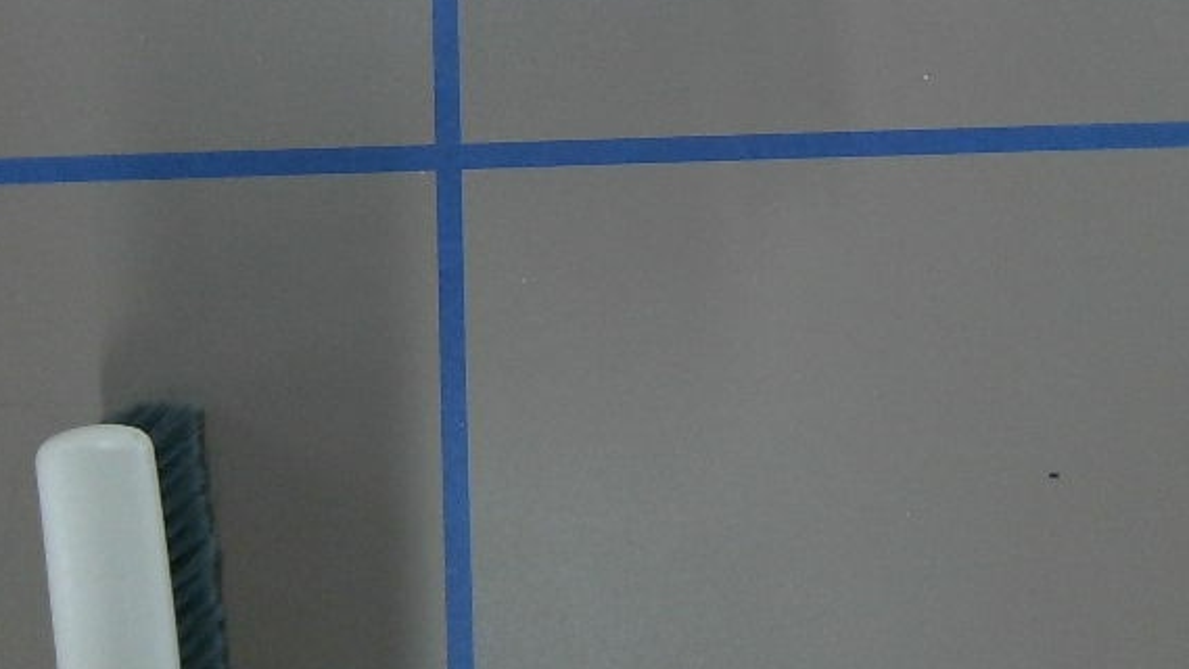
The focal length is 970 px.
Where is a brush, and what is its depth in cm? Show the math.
Position in the image: (126, 515)
Opposite edges: (51, 593), (217, 575)
Span in pixels = sqrt((217 - 51)^2 + (593 - 575)^2) = 167 px
Actual span: about 5.7 cm
Depth = focal length * actual span / span in pixels = 970 * 5.7 / 167 = 33.1 cm
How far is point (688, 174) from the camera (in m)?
0.37
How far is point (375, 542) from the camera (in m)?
0.36
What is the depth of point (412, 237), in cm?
36.6
